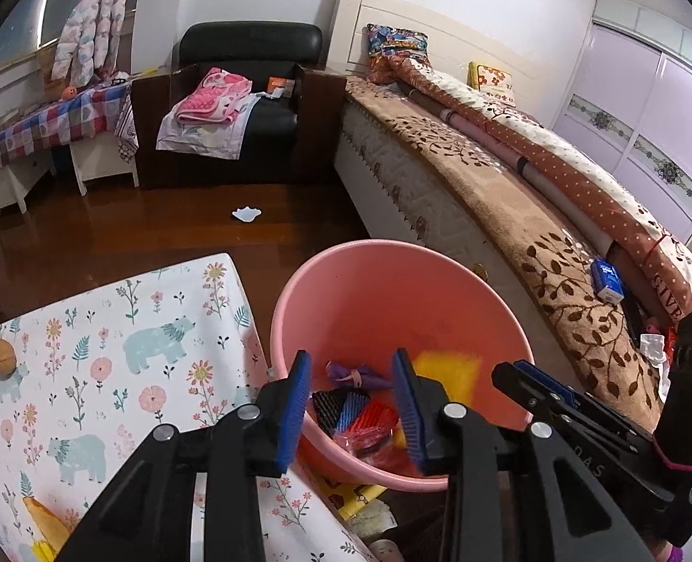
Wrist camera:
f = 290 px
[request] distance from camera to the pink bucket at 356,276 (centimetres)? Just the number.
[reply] 28.7
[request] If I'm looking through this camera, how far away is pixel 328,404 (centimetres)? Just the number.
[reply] 36.1
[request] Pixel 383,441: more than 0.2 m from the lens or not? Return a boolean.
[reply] true
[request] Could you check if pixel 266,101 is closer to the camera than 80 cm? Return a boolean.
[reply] false
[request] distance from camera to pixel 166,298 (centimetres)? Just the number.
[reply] 21.9
